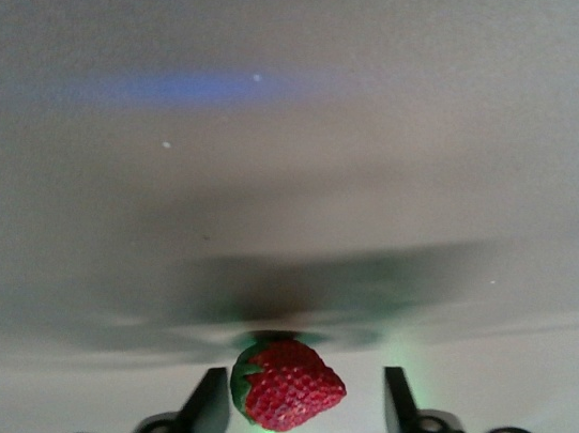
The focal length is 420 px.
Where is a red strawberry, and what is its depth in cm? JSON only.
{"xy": [282, 382], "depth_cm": 13.6}
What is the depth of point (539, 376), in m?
0.24
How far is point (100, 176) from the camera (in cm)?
8.0
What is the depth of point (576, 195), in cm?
9.6
